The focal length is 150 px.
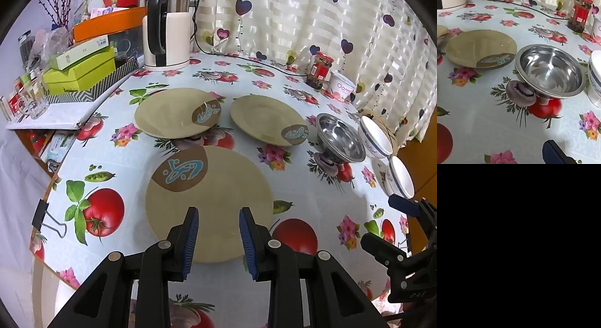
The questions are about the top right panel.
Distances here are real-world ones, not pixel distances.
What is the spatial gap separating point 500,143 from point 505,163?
0.094ft

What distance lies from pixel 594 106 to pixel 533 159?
16.0 centimetres

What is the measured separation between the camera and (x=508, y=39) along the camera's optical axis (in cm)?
32.1

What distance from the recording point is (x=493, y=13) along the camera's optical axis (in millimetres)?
475

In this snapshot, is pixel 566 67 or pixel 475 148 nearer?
pixel 475 148

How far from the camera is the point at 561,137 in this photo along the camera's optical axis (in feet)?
0.659

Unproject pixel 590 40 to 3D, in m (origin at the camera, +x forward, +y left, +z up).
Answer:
(0.459, -0.259, 0.147)

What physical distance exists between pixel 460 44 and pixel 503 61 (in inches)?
4.58

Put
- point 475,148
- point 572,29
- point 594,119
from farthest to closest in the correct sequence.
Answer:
point 572,29 > point 594,119 > point 475,148

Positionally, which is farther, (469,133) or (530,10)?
(530,10)

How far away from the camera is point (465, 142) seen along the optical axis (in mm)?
169

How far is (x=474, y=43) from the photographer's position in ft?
1.017

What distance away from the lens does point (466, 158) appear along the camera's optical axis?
15.5 centimetres

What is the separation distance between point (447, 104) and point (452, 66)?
9.1 cm

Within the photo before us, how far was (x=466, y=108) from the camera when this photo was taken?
0.205 meters

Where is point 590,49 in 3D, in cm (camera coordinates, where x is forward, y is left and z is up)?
(41.0, -22.7, 10.4)

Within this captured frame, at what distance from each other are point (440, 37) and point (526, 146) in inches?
12.08

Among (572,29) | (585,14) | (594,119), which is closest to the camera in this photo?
(594,119)

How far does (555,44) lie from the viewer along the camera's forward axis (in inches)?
14.80

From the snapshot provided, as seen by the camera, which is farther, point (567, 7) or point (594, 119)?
point (567, 7)

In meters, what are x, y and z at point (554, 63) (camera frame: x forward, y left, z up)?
(0.277, -0.070, 0.037)

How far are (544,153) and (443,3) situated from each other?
1.840 ft

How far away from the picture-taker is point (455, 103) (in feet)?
0.677
